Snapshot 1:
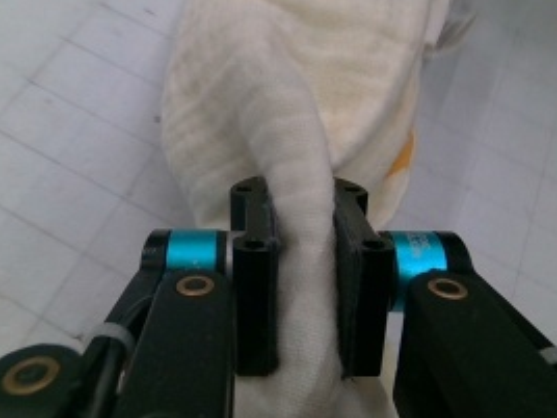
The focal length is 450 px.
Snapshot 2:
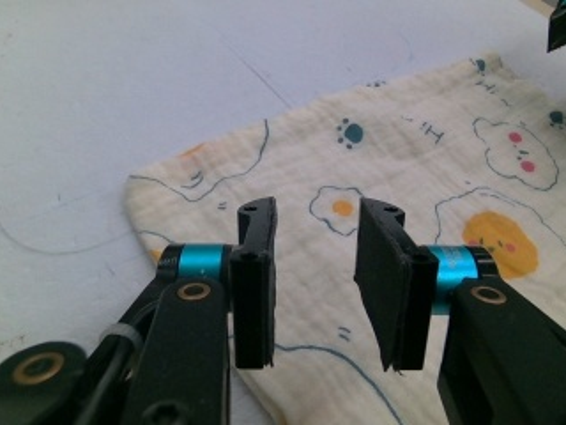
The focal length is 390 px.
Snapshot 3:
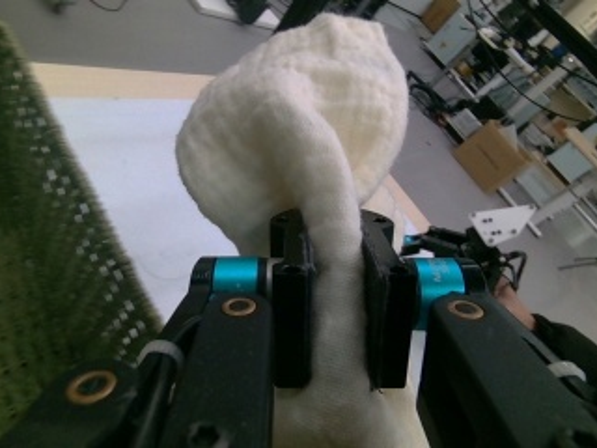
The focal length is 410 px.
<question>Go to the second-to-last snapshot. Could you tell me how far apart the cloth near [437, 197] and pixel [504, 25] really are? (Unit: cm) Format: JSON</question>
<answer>{"value_cm": 26}</answer>
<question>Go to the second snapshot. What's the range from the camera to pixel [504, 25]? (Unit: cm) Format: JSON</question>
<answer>{"value_cm": 35}</answer>
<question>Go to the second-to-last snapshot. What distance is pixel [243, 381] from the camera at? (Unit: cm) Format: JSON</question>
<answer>{"value_cm": 13}</answer>
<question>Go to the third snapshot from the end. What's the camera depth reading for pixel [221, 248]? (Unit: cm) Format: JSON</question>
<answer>{"value_cm": 8}</answer>
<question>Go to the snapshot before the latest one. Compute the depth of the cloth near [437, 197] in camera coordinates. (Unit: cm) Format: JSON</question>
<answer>{"value_cm": 20}</answer>
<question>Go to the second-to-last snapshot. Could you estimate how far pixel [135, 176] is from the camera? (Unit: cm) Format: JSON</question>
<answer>{"value_cm": 16}</answer>
